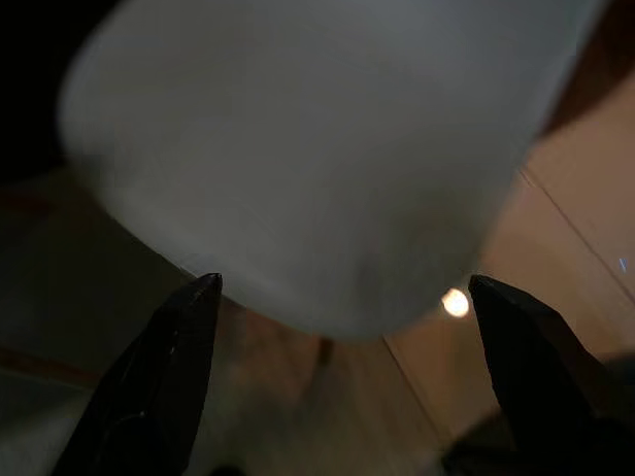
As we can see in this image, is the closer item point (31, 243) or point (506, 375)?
point (506, 375)

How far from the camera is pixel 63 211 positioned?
2.741 feet

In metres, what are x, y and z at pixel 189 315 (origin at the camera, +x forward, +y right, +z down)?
(0.087, -0.027, 0.016)

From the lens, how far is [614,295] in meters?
0.832

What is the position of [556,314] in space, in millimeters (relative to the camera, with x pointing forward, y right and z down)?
(87, 49, 16)

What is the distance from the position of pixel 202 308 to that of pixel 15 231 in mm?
932

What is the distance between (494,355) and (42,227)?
944mm

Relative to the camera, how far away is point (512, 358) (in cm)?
9.0

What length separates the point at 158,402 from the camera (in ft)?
0.227

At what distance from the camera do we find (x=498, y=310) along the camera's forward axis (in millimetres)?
98

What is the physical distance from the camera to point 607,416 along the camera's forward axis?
0.208ft

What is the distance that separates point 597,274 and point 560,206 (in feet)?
0.513

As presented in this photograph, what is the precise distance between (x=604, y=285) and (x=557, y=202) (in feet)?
0.630

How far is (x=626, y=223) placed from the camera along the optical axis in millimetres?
877

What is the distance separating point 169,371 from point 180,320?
0.012 meters

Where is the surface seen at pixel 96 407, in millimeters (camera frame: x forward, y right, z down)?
(69, -36, 28)

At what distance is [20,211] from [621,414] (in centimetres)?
100.6

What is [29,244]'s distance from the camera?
2.702ft

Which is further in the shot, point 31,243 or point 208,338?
point 31,243

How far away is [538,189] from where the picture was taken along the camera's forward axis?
0.915 m
